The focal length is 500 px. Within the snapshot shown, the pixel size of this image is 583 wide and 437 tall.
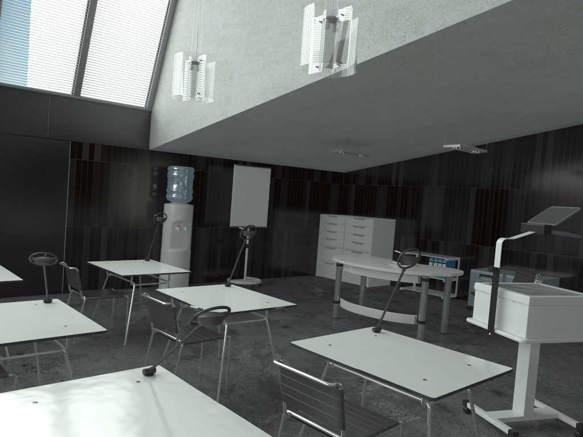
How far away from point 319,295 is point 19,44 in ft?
16.7

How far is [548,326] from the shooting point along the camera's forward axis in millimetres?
3082

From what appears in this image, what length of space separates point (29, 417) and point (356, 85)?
395cm

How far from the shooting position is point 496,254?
324 cm

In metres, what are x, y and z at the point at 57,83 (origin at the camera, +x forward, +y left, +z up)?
(6.31, 2.92, 1.68)

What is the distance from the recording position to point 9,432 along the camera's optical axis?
1576mm

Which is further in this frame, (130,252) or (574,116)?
(130,252)

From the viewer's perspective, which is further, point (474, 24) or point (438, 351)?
point (474, 24)

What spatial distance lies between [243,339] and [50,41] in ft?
13.9

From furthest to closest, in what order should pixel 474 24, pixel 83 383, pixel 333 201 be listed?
pixel 333 201 → pixel 474 24 → pixel 83 383

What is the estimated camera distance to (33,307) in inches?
123

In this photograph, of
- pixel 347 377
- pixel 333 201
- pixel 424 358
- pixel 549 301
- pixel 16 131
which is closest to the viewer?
pixel 424 358

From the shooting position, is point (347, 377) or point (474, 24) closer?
point (474, 24)

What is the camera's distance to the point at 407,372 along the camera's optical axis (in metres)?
2.36

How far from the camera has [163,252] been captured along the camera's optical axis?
711 cm

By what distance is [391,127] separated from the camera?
6407mm

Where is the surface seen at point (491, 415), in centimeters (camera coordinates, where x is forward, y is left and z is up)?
(335, -132, -130)

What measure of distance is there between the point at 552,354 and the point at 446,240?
3.11m

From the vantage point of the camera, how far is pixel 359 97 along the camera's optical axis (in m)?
5.16

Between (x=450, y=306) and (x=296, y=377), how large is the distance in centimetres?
556

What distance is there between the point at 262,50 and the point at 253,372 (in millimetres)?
3218

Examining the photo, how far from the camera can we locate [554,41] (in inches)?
155

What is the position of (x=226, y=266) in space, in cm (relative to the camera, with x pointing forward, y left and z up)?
(819, 106, -77)
